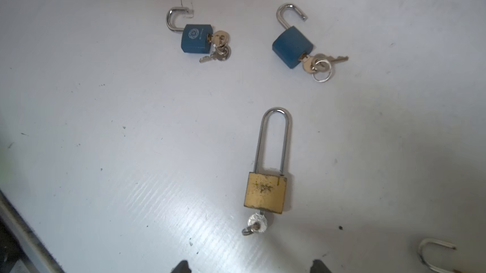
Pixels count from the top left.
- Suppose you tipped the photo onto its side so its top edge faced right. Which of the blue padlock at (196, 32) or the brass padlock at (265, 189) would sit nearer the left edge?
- The brass padlock
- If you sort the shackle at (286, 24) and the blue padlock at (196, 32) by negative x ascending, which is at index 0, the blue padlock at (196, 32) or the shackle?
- The shackle
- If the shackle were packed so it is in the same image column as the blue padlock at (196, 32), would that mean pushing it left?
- Yes
